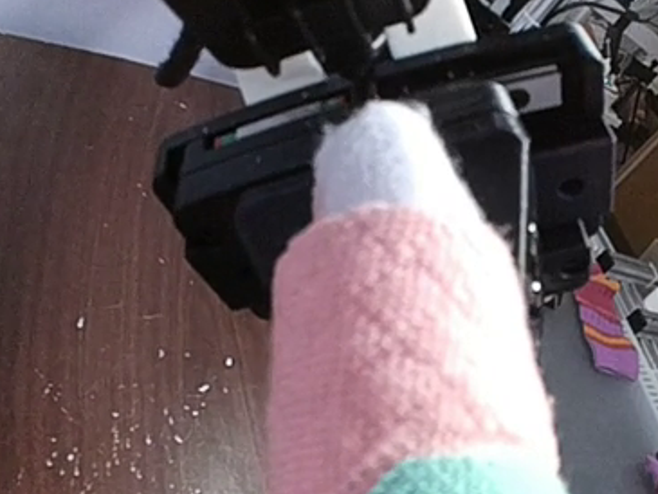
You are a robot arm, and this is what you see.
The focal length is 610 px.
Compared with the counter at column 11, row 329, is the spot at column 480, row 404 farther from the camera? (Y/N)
N
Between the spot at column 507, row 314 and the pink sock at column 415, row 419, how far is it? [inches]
0.8 inches
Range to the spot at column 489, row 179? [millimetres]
The camera is 101 millimetres from the spot at column 489, row 179.
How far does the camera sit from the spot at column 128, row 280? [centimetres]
Its depth is about 46.5 centimetres.
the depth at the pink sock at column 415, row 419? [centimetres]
Approximately 6.2 centimetres.
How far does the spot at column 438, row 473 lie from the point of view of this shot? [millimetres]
Depth: 58 millimetres.
